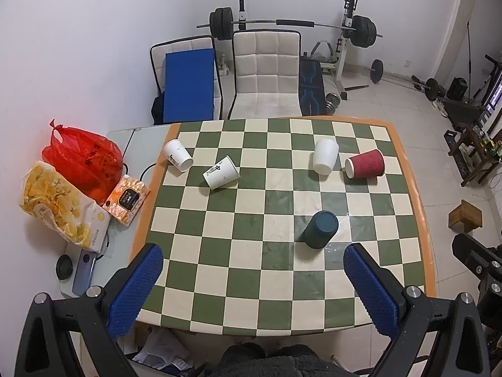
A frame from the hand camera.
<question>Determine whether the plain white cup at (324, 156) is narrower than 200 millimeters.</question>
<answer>yes</answer>
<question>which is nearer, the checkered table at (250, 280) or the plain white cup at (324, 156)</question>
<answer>the checkered table</answer>
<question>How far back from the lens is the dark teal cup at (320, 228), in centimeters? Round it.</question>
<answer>44 centimeters</answer>
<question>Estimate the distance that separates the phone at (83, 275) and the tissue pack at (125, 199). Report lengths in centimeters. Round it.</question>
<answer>29 centimeters</answer>
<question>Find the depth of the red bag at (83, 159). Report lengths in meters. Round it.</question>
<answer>0.52 meters</answer>
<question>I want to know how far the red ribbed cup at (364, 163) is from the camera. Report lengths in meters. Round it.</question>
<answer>0.58 meters</answer>
